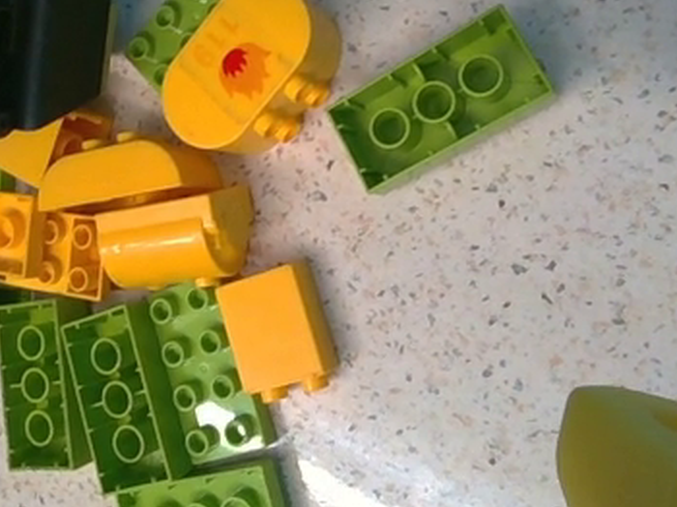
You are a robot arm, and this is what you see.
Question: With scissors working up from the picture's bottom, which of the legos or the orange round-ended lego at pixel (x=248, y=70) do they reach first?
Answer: The legos.

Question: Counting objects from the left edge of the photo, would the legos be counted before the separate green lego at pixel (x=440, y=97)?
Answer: Yes.

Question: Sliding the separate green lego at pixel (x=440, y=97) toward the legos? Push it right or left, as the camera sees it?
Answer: Left.

